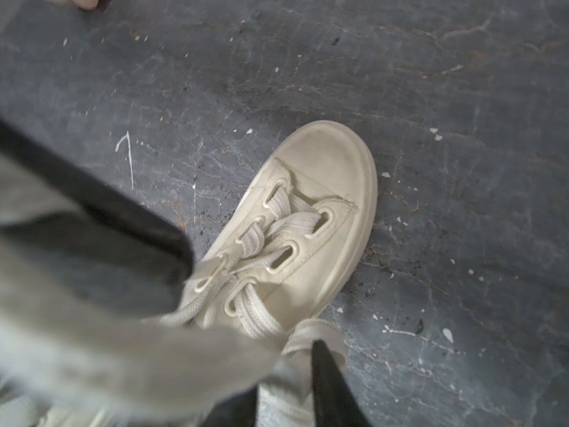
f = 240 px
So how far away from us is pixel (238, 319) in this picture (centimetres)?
13.6 centimetres
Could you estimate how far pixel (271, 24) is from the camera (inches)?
10.4 inches
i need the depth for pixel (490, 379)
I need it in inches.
6.4 inches
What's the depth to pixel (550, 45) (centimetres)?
19.6 centimetres
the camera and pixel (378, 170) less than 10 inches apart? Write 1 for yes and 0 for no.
1
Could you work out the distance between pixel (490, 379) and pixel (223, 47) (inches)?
14.6 inches
